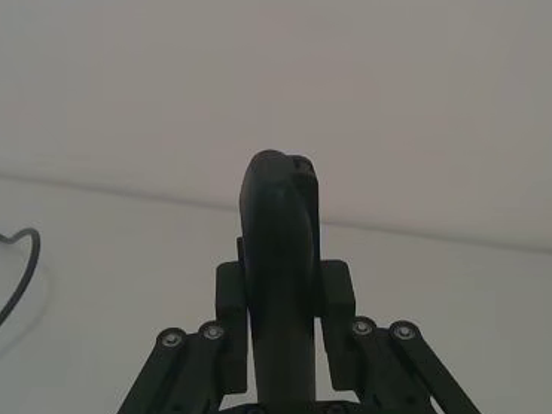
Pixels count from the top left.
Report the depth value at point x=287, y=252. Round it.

around 15 centimetres

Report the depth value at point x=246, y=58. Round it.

around 48 centimetres

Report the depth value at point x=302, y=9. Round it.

around 44 centimetres

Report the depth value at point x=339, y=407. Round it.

around 12 centimetres

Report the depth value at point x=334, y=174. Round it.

around 51 centimetres

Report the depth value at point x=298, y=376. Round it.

around 16 centimetres

